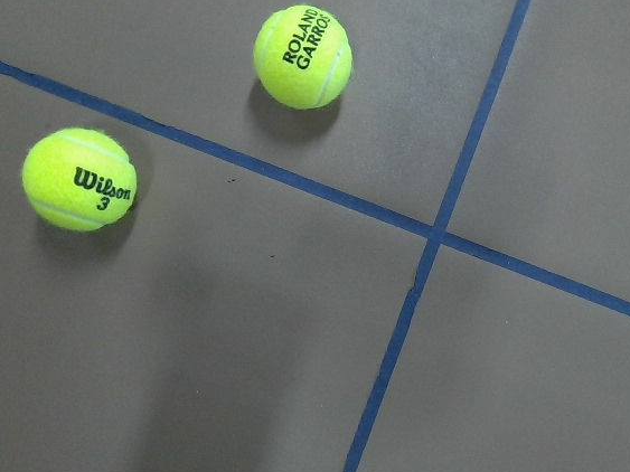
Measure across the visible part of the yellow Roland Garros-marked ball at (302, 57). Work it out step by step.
True size: about 6.7 cm
Opposite edges: (256, 75), (348, 41)
Size in the image = sqrt((348 - 256)^2 + (75 - 41)^2) = 98 px
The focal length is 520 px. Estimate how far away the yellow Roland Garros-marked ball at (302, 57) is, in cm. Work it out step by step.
Distance from the camera = focal length * true size / size in the image = 520 * 6.7 / 98 = 35.6 cm
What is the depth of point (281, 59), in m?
0.339
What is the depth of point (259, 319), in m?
0.381
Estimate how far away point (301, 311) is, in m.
0.383
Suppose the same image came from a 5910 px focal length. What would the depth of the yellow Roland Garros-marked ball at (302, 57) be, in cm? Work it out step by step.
Distance from the camera = focal length * true size / size in the image = 5910 * 6.7 / 98 = 404.1 cm
